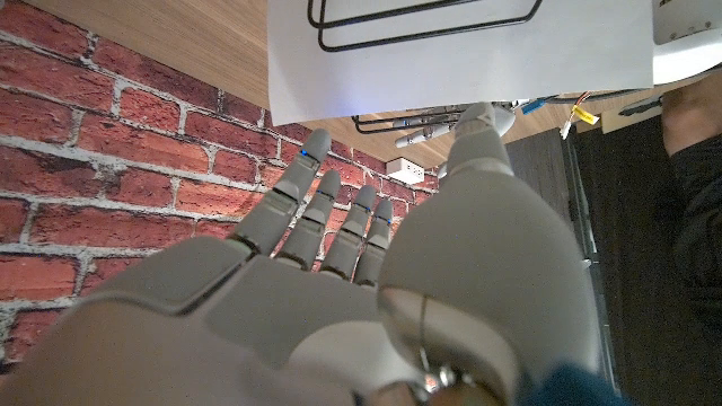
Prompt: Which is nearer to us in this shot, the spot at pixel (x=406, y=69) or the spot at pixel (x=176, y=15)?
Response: spot at pixel (x=406, y=69)

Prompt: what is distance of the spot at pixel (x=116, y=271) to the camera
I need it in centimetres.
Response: 39.7

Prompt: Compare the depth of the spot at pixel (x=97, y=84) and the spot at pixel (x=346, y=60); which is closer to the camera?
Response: spot at pixel (x=346, y=60)

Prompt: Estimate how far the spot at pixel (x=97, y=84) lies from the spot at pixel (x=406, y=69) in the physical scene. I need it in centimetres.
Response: 53.3

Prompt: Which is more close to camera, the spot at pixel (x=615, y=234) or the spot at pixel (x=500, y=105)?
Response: spot at pixel (x=500, y=105)

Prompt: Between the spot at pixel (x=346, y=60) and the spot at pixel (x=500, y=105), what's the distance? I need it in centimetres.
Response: 24.1

